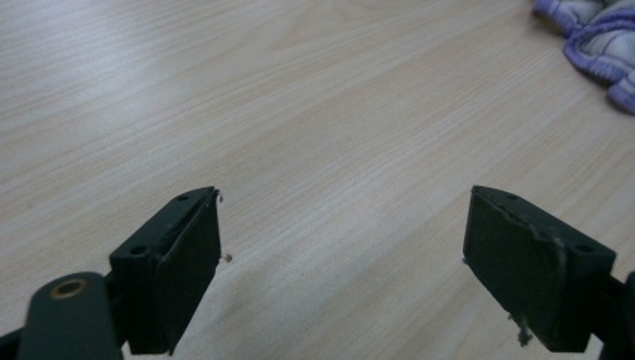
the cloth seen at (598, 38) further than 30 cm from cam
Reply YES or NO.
NO

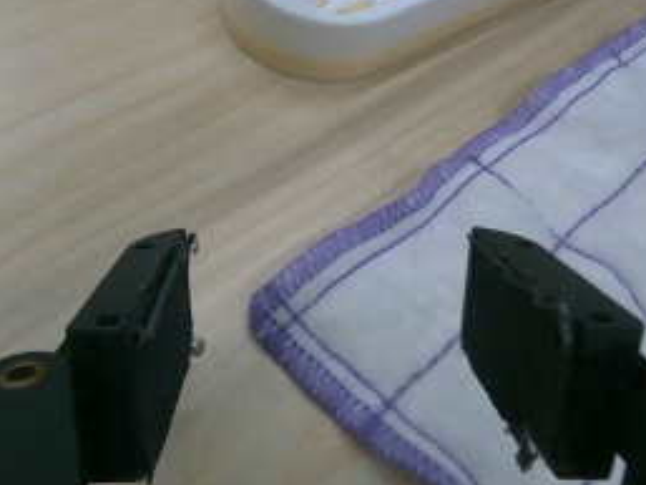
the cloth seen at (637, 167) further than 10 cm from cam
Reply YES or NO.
YES

